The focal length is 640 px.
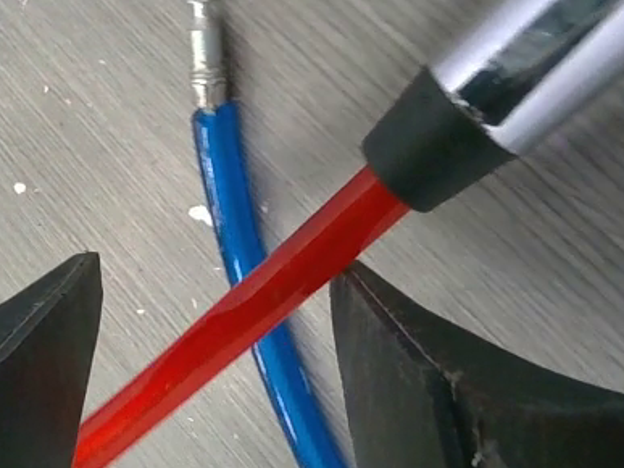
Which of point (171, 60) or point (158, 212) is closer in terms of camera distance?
point (171, 60)

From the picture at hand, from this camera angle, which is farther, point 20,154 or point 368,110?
point 20,154

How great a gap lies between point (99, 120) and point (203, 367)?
11.8 cm

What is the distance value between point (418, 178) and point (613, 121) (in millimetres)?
49

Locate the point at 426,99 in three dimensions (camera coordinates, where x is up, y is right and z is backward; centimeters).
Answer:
(2.4, 2.0, -11.3)

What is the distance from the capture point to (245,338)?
141mm

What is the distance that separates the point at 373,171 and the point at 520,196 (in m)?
0.047

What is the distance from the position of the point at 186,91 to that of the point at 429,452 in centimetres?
14.3

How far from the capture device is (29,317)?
99 millimetres

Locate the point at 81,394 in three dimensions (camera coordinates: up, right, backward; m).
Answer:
(-0.033, -0.047, -0.126)

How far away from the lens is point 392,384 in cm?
10.0

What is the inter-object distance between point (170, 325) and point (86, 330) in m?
0.116

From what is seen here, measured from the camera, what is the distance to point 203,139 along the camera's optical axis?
18.5cm

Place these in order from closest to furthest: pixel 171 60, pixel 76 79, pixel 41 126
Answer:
1. pixel 171 60
2. pixel 76 79
3. pixel 41 126

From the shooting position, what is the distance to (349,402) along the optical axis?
0.436ft

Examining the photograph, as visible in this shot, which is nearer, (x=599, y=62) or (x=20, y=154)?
(x=599, y=62)

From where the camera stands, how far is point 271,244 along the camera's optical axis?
200 mm

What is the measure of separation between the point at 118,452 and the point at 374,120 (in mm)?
105

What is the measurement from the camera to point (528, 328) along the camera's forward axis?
0.168 m

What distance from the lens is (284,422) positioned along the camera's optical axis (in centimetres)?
21.5

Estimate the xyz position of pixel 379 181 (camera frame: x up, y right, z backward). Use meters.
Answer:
(0.010, 0.013, -0.127)

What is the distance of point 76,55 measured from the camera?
0.214 m

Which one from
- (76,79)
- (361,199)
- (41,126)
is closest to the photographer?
(361,199)
